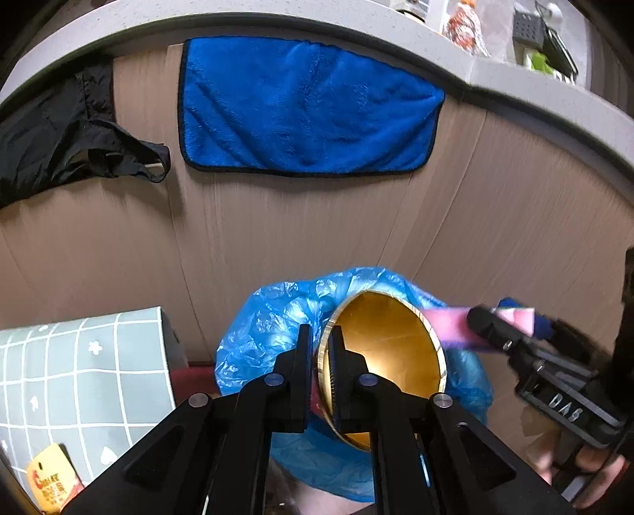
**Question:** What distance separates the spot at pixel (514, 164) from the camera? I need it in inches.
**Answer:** 8.7 in.

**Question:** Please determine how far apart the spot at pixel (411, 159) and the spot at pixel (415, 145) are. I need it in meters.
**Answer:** Straight line: 0.024 m.

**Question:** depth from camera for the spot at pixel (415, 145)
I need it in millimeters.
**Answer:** Roughly 307 mm from the viewpoint.

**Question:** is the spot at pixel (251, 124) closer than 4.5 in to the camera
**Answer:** no

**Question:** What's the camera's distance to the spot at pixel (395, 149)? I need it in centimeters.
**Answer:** It's about 30.2 cm away.

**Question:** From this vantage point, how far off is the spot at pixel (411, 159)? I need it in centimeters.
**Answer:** Estimated at 32.4 cm.

